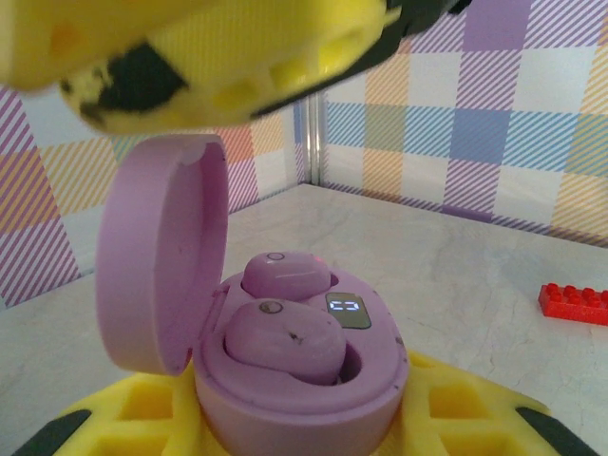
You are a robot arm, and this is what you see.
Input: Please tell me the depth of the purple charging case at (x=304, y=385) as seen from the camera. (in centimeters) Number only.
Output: 5.8
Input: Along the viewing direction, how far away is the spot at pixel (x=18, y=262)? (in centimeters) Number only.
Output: 44.8
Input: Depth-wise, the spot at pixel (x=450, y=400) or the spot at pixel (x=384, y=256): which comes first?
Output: spot at pixel (x=450, y=400)
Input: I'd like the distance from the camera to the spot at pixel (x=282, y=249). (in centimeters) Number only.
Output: 53.7
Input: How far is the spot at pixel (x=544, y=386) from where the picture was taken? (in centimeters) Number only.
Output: 29.9
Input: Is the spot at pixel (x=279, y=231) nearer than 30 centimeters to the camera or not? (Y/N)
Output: N.
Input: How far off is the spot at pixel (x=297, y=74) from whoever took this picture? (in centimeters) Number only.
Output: 8.1
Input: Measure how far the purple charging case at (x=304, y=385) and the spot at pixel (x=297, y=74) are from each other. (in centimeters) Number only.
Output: 6.2
